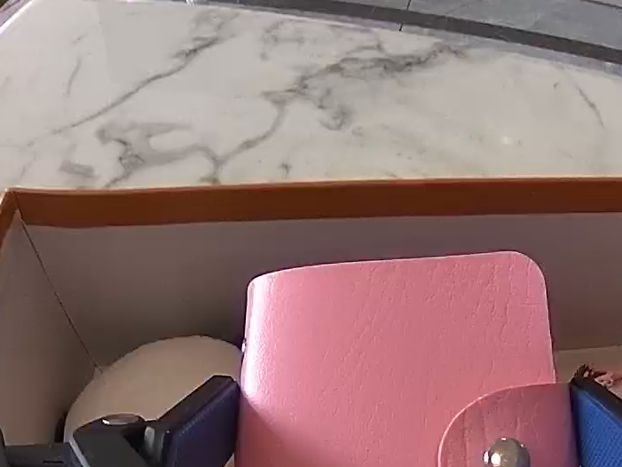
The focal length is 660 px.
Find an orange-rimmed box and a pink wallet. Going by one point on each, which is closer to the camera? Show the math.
Orange-rimmed box: at (404, 195), depth ≈ 21.4 cm
Pink wallet: at (395, 393), depth ≈ 13.4 cm
Comparison: 13.4 < 21.4
Answer: pink wallet
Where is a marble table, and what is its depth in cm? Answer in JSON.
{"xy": [315, 83], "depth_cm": 43.3}
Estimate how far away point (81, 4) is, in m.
0.49
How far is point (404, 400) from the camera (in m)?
0.13
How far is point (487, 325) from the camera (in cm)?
14.1
